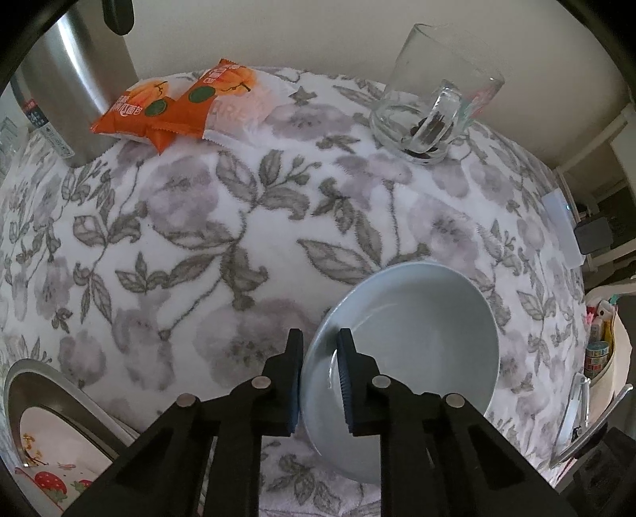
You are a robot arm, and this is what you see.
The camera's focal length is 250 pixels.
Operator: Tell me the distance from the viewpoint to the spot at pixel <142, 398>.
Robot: 0.119 m.
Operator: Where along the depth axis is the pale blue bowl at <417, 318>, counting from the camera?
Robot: 0.137 m.
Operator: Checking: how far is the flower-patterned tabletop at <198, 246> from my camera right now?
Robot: 0.149 m.
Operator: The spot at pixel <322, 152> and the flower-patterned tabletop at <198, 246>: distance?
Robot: 0.119 m.
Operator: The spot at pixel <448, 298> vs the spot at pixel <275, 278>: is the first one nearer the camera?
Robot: Yes.
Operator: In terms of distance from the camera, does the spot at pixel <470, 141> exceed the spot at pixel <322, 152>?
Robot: Yes.
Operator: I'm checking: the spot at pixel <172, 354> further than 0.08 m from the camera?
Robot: Yes.
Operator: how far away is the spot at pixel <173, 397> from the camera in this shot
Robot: 0.124 m.
